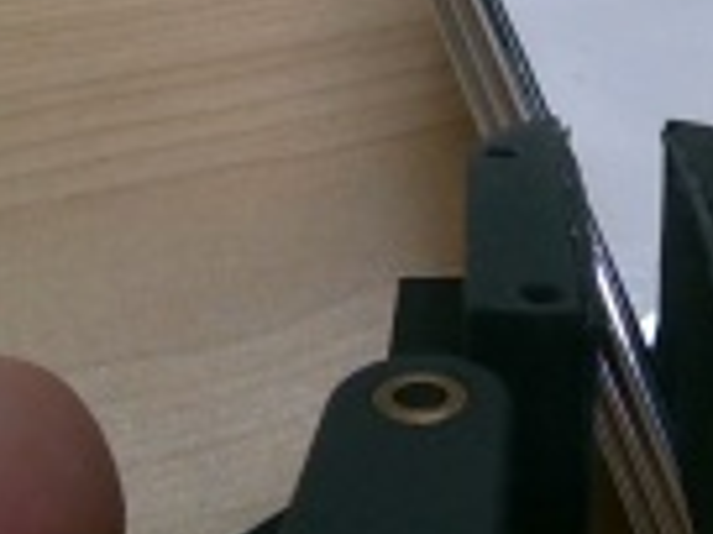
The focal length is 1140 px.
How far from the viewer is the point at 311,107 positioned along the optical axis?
0.483 feet

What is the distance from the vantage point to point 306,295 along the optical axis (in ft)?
0.443

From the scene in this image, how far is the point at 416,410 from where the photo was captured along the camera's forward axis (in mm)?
69

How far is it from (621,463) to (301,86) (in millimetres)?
73

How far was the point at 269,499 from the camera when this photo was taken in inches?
4.87

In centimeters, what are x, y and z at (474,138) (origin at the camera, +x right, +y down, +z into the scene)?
(1.5, -1.7, 14.6)

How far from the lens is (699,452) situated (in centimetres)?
8.0

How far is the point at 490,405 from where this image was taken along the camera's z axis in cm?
6.7

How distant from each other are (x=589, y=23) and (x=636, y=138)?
2.1 centimetres

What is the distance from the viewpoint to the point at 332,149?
145 mm

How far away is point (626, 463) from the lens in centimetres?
9.3

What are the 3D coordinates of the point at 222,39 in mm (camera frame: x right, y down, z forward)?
(-17, -30, 151)

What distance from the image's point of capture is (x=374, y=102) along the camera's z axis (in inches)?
5.85

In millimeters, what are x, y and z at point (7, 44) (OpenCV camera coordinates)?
(-43, -28, 149)

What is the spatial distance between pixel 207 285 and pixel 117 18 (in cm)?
4.1
